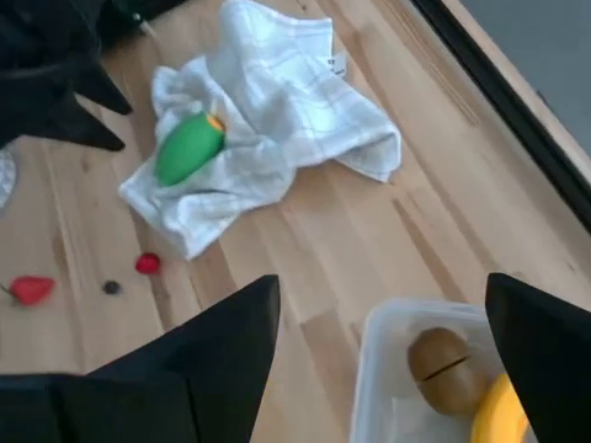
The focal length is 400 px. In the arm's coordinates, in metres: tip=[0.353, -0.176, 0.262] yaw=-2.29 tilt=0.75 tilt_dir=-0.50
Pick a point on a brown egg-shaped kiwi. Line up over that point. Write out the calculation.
Brown egg-shaped kiwi: pixel (450, 382)
Where the gripper would land: (418, 345)
Gap right in the image ≈ 0.022 m
Gap up in the image ≈ -0.027 m
Image right, in the arm's axes = (cos(yaw), sin(yaw)) = (cos(-2.29), sin(-2.29)) = (-0.659, -0.752)
Image up, in the arm's axes = (-sin(yaw), cos(yaw)) = (0.752, -0.659)
Move = gap right × image right + gap up × image up = 0.022 × (-0.659, -0.752) + (-0.027) × (0.752, -0.659) = (-0.035, 0.001) m
Goal = tip + move = (0.353, -0.176) + (-0.035, 0.001) = (0.318, -0.175) m
Length of the move = √((-0.035)² + 0.001²) = 0.035 m
Lined up already (within 0.02 m)? 0.035 ≥ 0.02, so no
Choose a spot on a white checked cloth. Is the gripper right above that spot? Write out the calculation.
White checked cloth: pixel (299, 118)
Where the gripper would land: (418, 345)
Gap right in the image ≈ -0.096 m
Gap up in the image ≈ 0.203 m
Image right, in the arm's axes = (cos(yaw), sin(yaw)) = (cos(-2.29), sin(-2.29)) = (-0.659, -0.752)
Image up, in the arm's axes = (-sin(yaw), cos(yaw)) = (0.752, -0.659)
Move = gap right × image right + gap up × image up = -0.096 × (-0.659, -0.752) + 0.203 × (0.752, -0.659) = (0.216, -0.062) m
Goal = tip + move = (0.353, -0.176) + (0.216, -0.062) = (0.569, -0.238) m
Length of the move = √(0.216² + (-0.062)²) = 0.225 m
Lined up (within 0.02 m)? 0.225 ≥ 0.02, so no
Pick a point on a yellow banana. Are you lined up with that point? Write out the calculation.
Yellow banana: pixel (499, 420)
Where the gripper would land: (418, 345)
Gap right in the image ≈ 0.057 m
Gap up in the image ≈ -0.054 m
Image right, in the arm's axes = (cos(yaw), sin(yaw)) = (cos(-2.29), sin(-2.29)) = (-0.659, -0.752)
Image up, in the arm's axes = (-sin(yaw), cos(yaw)) = (0.752, -0.659)
Move = gap right × image right + gap up × image up = 0.057 × (-0.659, -0.752) + (-0.054) × (0.752, -0.659) = (-0.078, -0.007) m
Goal = tip + move = (0.353, -0.176) + (-0.078, -0.007) = (0.275, -0.183) m
Length of the move = √((-0.078)² + (-0.007)²) = 0.078 m
Lined up (within 0.02 m)? 0.078 ≥ 0.02, so no
